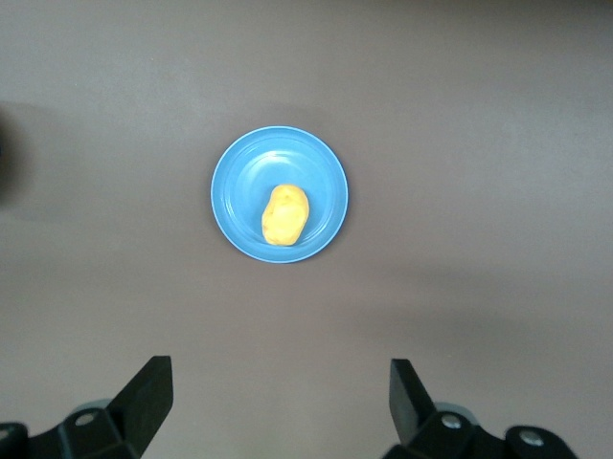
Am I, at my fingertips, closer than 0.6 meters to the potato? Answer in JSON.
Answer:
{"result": true}
